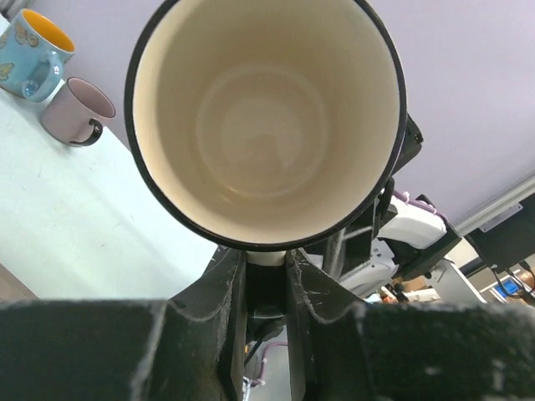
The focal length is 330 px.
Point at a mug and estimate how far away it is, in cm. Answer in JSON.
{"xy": [36, 49], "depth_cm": 50.1}
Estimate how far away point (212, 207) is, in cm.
13.4
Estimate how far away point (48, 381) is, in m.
0.029
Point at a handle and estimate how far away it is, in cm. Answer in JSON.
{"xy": [36, 91], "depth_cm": 53.6}
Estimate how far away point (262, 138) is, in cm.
15.1
